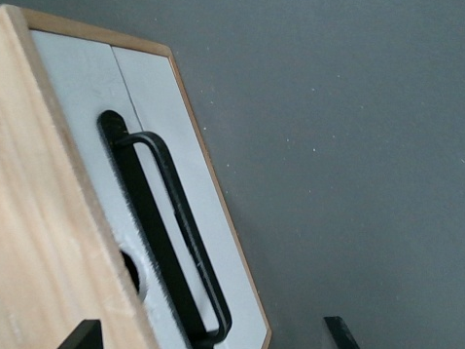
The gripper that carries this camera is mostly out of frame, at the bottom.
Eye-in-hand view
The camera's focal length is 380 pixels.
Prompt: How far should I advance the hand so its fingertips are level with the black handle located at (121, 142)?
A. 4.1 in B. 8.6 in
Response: A

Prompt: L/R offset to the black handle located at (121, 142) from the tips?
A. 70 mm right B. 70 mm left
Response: B

